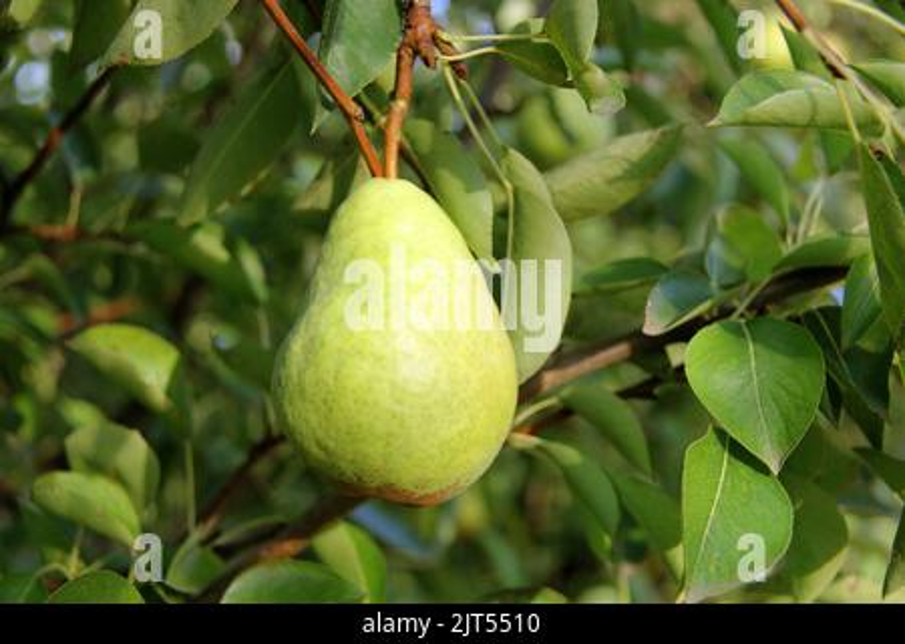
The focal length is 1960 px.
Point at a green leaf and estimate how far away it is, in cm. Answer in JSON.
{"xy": [539, 262], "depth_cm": 63.2}
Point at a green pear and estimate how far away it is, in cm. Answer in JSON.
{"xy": [399, 361], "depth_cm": 57.2}
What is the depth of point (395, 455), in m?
0.57
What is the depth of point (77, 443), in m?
0.79
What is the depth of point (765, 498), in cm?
60.8
